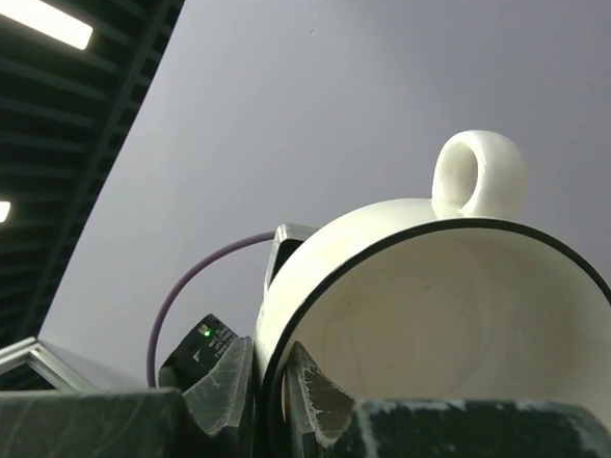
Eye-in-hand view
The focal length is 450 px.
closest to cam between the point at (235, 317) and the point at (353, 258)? point at (353, 258)
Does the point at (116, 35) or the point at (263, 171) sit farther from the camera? point at (116, 35)
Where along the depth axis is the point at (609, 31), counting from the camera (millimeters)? 563
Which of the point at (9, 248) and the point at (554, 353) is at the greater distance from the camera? point at (9, 248)
